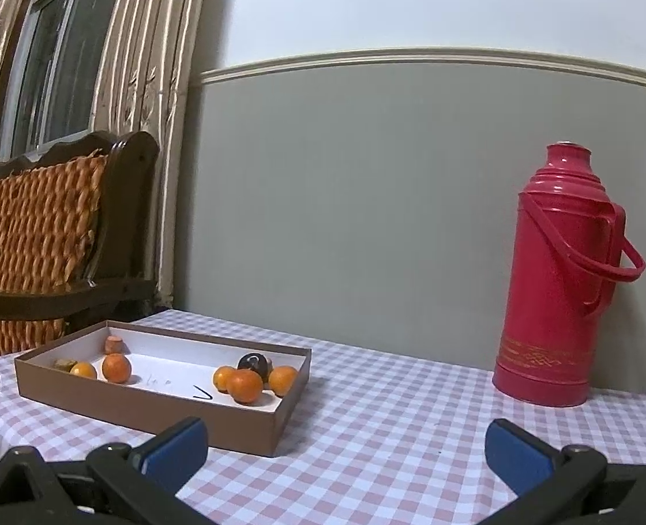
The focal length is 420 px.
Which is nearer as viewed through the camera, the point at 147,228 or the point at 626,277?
the point at 626,277

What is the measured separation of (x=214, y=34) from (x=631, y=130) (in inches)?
37.65

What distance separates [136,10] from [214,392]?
102.2cm

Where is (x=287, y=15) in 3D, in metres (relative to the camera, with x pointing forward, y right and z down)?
(0.880, -0.089, -0.579)

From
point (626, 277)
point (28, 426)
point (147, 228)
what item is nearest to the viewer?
point (28, 426)

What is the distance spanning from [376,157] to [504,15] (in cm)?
39.4

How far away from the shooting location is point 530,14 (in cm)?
65.7

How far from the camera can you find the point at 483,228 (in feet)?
2.290

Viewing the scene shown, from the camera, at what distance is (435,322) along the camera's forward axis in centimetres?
73.7

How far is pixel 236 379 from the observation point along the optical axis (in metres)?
0.472

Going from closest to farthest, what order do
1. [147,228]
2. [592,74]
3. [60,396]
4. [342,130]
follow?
[60,396] → [592,74] → [342,130] → [147,228]

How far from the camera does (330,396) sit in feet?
1.728

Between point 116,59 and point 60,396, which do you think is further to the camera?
point 116,59

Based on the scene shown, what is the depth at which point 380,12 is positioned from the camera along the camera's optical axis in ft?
2.577

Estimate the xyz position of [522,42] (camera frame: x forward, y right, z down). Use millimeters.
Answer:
(669, 362, -427)

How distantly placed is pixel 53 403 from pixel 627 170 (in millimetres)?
897

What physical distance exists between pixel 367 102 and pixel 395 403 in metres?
0.553

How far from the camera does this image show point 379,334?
30.85 inches

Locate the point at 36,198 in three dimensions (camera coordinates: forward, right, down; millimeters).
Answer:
(963, -773, -198)

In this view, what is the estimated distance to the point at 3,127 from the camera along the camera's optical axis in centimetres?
165.9

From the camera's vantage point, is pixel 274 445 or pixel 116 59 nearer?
pixel 274 445

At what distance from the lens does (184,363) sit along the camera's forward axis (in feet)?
1.915

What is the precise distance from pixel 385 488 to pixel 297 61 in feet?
2.681
